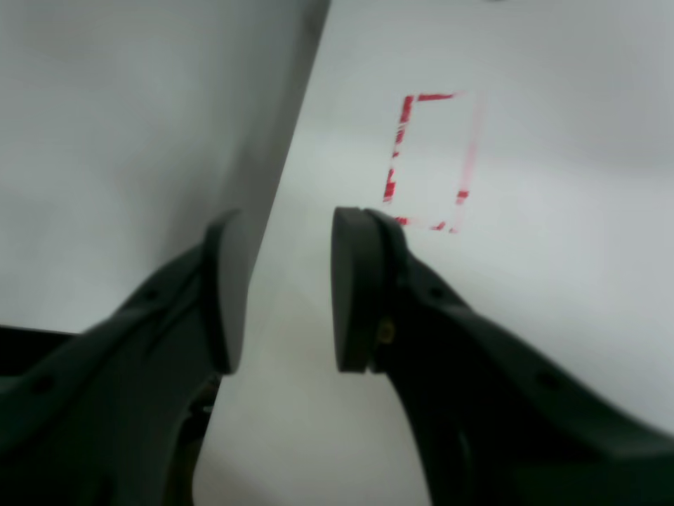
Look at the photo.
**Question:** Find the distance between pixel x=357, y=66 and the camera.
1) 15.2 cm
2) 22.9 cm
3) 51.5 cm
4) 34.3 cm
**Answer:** 3)

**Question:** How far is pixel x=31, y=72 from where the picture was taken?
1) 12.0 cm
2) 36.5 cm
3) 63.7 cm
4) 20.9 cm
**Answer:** 2)

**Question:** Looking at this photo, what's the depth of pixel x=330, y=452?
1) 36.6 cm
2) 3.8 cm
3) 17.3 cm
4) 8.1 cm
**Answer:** 1)

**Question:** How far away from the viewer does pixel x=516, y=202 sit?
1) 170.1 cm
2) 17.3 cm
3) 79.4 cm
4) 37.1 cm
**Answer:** 4)

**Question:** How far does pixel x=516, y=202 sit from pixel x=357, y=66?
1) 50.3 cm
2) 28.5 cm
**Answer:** 2)

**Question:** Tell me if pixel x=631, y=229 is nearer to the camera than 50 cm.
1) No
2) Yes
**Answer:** 2)

